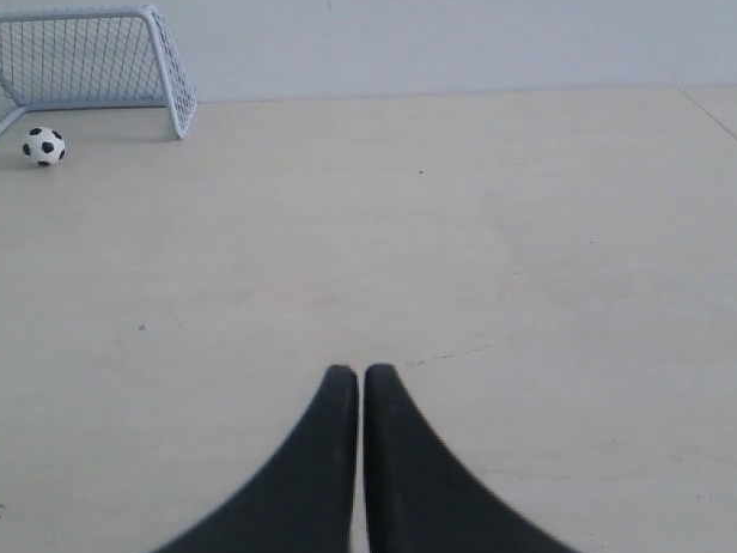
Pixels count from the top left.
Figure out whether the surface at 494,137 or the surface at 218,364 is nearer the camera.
the surface at 218,364

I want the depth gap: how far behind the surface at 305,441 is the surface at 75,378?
10.4 inches

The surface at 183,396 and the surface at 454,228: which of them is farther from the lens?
the surface at 454,228

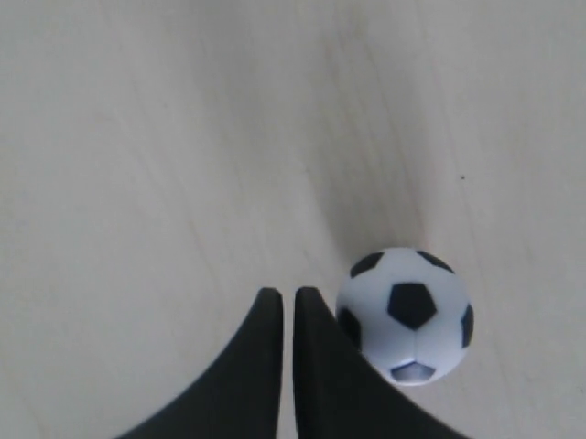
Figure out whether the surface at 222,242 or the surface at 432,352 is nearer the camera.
the surface at 432,352

